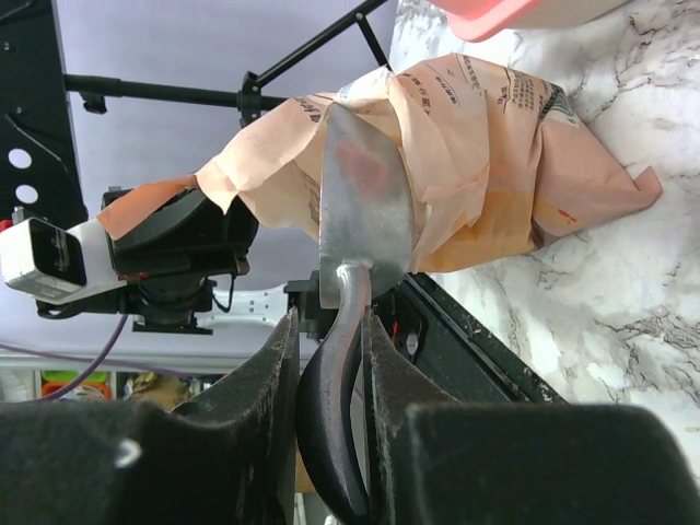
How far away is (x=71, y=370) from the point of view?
0.783 m

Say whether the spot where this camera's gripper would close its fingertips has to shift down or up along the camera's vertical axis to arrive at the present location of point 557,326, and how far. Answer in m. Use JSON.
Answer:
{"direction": "down", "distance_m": 0.025}

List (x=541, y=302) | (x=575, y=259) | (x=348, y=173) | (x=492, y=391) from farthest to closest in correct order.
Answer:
(x=492, y=391) → (x=541, y=302) → (x=575, y=259) → (x=348, y=173)

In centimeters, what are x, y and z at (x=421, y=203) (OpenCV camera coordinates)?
(3.4, -3.0, 21.1)

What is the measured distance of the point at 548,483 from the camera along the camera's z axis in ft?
0.098

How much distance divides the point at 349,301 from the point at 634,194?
0.193 metres

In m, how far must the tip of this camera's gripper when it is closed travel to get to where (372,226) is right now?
0.044

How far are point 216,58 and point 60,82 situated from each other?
1.000 ft

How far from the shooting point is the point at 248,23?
0.701 meters

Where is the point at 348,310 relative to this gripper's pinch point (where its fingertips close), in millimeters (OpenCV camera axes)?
(5, -4, -4)

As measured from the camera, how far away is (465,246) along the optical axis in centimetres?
29.6

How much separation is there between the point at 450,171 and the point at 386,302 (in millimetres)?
382

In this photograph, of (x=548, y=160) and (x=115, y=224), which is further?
(x=115, y=224)

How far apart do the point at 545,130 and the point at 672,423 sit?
178 millimetres

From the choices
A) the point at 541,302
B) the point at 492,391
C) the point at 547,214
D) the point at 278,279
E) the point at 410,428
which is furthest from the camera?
the point at 278,279

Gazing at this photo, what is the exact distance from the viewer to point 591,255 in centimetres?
28.1

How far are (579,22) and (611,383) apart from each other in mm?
241

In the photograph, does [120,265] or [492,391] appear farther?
[492,391]

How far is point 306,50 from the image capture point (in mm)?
497

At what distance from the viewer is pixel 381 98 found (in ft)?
0.684

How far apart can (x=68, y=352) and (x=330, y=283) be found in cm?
83.0

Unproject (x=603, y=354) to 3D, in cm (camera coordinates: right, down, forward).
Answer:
(15.6, 5.6, 26.5)

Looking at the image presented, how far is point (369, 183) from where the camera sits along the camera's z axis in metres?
0.174

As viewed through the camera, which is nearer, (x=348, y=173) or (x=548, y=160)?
(x=348, y=173)

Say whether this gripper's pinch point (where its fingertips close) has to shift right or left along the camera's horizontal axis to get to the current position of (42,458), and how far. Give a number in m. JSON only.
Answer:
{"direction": "left", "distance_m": 0.017}

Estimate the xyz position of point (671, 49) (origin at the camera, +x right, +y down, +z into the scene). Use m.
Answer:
(0.178, -0.120, 0.237)

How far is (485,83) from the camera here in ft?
0.842
